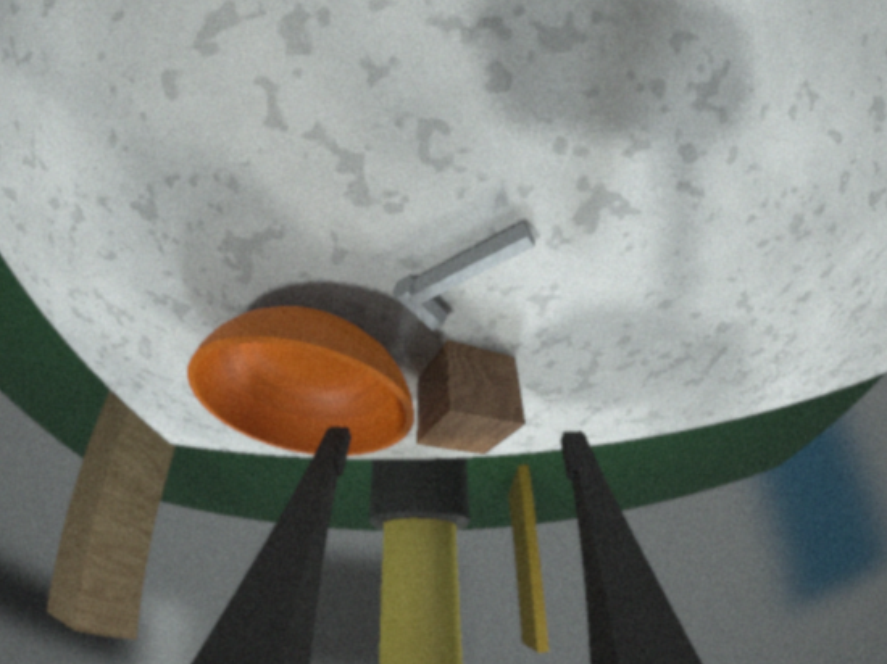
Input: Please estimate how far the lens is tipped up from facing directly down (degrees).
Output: 50 degrees.
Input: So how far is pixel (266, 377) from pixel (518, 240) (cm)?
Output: 12.1 centimetres.
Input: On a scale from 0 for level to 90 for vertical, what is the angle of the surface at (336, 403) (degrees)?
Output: 46 degrees.
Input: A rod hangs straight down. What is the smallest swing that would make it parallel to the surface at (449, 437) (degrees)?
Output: 90 degrees.
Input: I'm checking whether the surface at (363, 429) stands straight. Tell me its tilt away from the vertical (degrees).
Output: 22 degrees.
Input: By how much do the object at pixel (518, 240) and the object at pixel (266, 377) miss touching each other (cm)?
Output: 1.5 centimetres.
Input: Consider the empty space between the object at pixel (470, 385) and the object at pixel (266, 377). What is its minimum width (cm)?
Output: 0.6 centimetres.
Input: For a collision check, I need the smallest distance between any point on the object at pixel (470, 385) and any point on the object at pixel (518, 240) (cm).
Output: 1.5 centimetres.
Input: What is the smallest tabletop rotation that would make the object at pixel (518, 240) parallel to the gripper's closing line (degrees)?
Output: 34 degrees.
